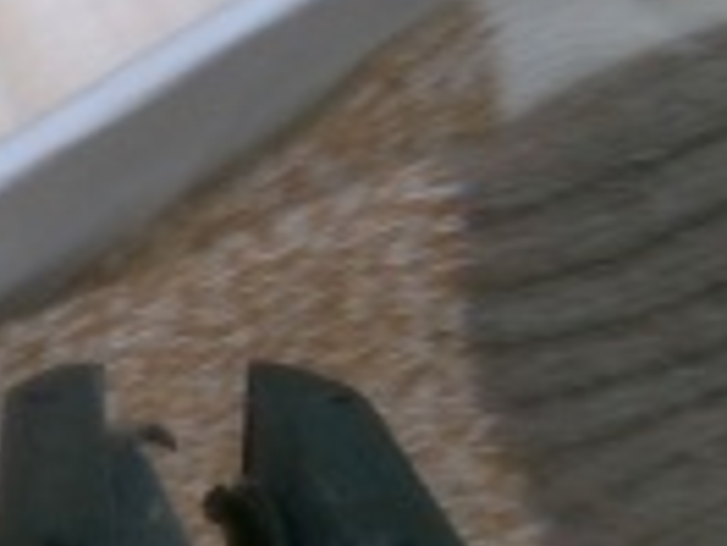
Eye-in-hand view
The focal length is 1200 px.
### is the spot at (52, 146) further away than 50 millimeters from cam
yes

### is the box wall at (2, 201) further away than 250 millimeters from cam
no

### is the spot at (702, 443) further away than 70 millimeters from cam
yes

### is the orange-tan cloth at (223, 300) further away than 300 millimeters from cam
no

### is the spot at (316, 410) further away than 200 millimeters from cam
no

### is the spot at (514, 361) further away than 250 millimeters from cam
no

